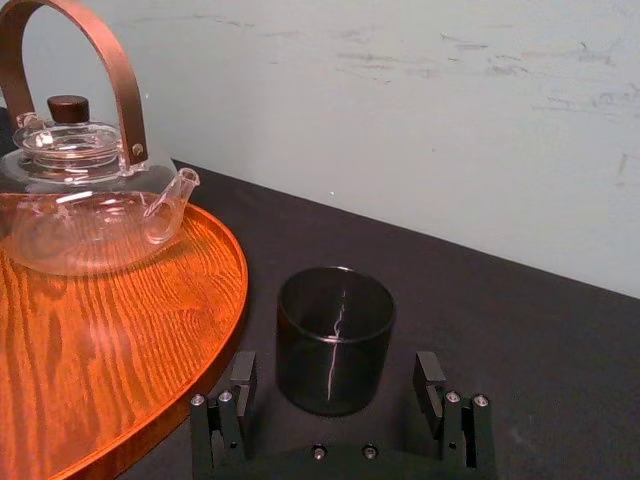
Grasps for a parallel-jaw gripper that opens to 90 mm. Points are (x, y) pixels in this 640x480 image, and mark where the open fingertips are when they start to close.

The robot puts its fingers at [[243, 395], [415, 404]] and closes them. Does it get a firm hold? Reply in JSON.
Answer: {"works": false, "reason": "slips"}

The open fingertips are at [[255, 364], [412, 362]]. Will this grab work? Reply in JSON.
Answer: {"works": true}

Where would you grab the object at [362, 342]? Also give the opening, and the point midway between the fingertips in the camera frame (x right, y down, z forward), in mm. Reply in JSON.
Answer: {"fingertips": [[258, 327], [406, 349]], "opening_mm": 88, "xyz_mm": [6, 55, 234]}

